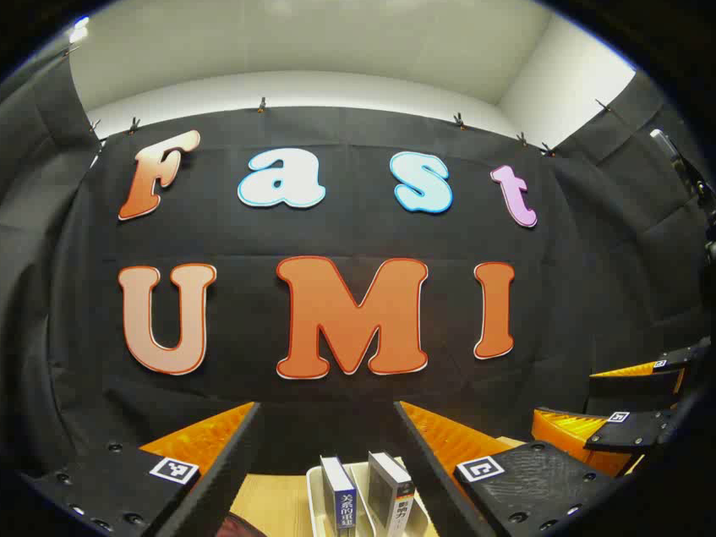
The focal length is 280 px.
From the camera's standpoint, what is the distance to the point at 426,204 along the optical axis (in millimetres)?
559

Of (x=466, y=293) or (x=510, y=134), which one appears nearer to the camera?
(x=466, y=293)

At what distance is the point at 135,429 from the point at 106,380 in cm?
15.5

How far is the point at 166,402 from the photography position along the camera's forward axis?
39.9cm

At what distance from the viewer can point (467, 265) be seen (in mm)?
557

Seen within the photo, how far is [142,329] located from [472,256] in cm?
73.5

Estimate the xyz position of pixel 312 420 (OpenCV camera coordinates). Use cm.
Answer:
(-8.0, 34.1, 45.0)

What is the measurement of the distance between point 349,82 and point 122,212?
75.2 centimetres

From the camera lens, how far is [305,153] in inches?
20.89

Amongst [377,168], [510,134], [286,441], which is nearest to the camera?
[286,441]

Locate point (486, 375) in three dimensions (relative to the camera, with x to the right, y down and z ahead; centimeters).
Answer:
(30.5, 27.0, 53.0)

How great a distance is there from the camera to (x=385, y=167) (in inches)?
22.02

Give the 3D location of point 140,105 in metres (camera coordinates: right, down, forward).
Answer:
(-0.698, -0.653, 0.523)

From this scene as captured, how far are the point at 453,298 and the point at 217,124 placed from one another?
2.362 ft

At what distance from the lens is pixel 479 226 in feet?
1.903

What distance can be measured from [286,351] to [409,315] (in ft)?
0.814

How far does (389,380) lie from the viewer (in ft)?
1.610

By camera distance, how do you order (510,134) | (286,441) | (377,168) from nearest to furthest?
(286,441)
(377,168)
(510,134)

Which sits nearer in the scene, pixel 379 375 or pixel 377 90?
pixel 379 375

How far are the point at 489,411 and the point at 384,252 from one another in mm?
515

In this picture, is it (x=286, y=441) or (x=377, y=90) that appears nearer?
(x=286, y=441)

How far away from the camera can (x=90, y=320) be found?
39.2cm

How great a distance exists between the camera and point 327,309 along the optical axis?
487 millimetres
